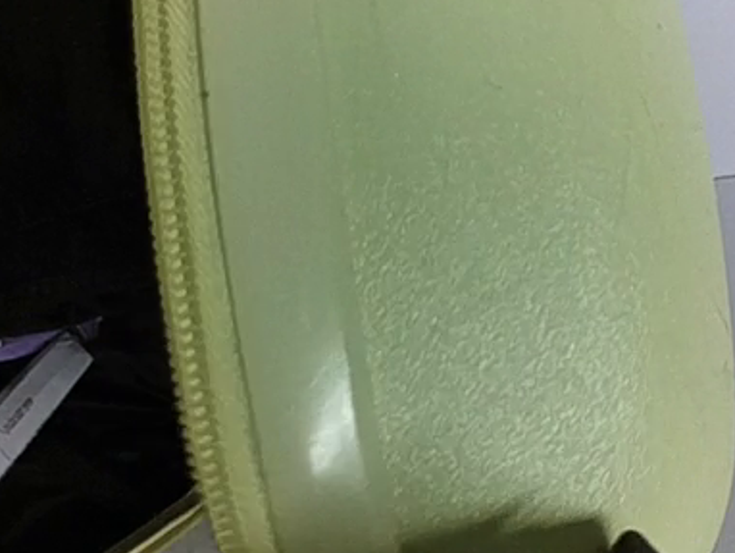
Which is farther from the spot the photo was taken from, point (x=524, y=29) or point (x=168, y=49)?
Point (x=524, y=29).
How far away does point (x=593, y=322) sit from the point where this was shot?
104 millimeters.
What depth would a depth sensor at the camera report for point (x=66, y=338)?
380 millimeters.
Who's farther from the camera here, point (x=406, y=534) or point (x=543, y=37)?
Point (x=543, y=37).
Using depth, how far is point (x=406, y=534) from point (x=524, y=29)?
79 millimeters.
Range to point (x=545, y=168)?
100 millimeters.
